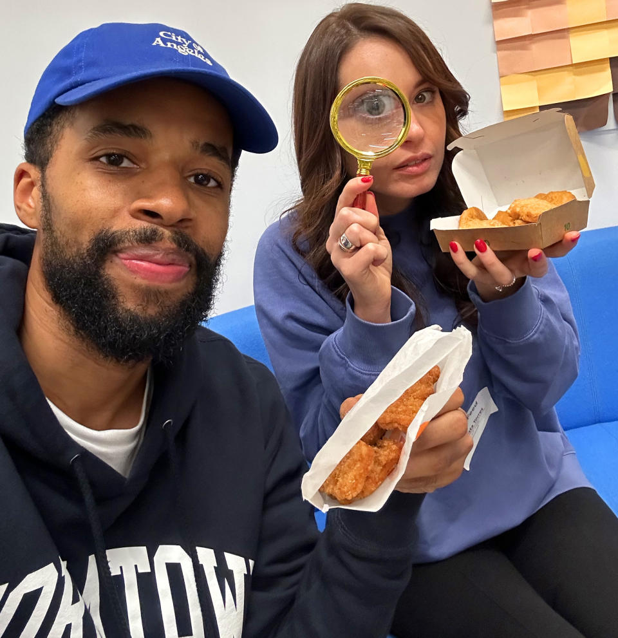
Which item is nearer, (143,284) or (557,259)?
(143,284)

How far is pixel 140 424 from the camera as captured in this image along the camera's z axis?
1.13 metres

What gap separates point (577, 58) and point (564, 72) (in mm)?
70

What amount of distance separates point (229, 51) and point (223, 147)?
1607 mm

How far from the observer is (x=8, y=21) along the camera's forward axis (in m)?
2.37

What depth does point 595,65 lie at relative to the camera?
8.01ft

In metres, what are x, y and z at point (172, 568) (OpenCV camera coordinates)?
(-0.27, 0.49, 1.07)

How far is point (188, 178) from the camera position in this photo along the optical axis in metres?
1.10

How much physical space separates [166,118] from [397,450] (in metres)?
0.75

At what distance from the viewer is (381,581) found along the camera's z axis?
1061 millimetres

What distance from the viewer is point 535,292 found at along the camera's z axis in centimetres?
142

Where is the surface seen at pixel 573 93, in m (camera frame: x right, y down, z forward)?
(1.20, -1.02, 2.47)

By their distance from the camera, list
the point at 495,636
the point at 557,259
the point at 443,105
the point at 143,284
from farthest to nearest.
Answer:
1. the point at 557,259
2. the point at 443,105
3. the point at 495,636
4. the point at 143,284

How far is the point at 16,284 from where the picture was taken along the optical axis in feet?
3.54

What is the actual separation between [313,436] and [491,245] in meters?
0.68

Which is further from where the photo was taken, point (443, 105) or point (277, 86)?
point (277, 86)

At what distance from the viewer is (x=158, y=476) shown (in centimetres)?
112

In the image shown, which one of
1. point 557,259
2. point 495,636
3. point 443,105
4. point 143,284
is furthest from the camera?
point 557,259

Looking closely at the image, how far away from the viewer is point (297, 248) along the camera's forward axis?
1.55 metres

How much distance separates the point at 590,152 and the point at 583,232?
1.34 ft

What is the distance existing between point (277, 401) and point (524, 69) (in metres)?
2.03

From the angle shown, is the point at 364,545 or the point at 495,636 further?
the point at 495,636

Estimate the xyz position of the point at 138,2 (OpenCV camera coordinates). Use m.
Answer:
(-0.76, -1.40, 2.42)
